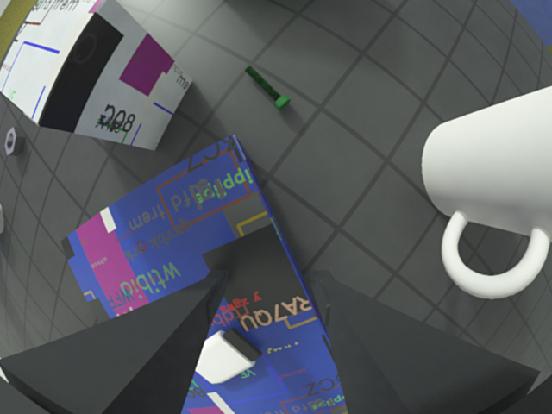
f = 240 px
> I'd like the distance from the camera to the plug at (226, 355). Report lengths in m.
0.123 m.
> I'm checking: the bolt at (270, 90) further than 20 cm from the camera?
No.
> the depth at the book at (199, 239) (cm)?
12.6 cm.
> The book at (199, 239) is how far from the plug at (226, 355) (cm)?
7.1 cm.
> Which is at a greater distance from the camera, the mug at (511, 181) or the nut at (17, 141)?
The nut.
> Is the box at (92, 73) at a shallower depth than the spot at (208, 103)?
Yes.
